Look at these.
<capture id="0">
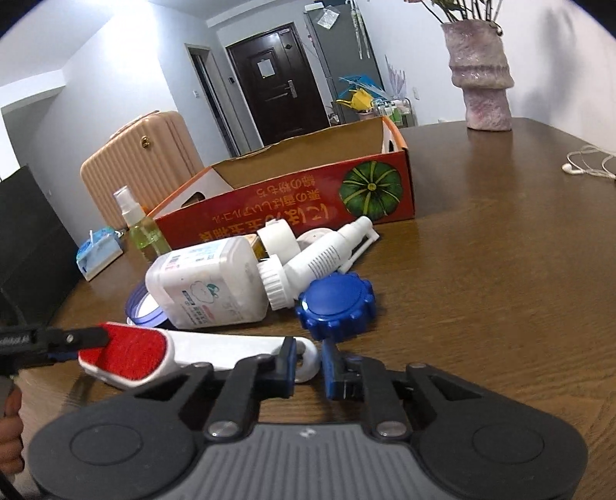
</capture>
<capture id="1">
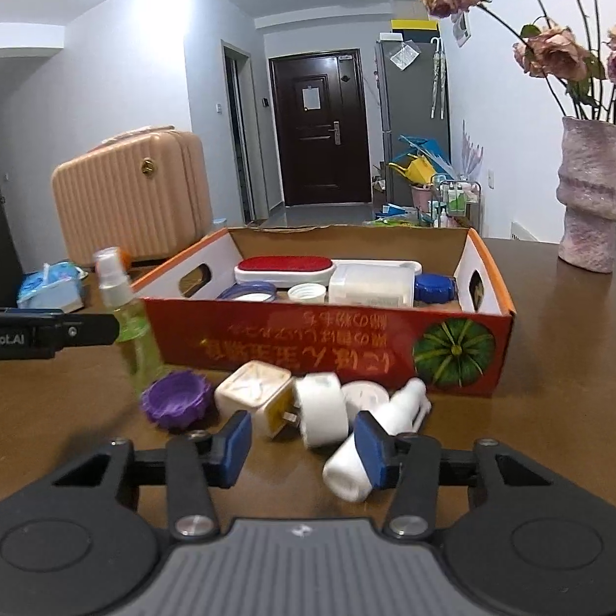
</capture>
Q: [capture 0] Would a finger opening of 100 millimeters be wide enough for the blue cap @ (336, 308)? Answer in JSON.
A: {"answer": true}
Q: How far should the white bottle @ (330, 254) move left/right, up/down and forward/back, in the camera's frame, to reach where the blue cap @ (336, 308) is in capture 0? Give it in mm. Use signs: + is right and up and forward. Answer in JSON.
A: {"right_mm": 1, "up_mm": -36, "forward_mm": -39}
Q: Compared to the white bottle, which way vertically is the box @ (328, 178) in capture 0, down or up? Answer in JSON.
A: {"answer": "up"}
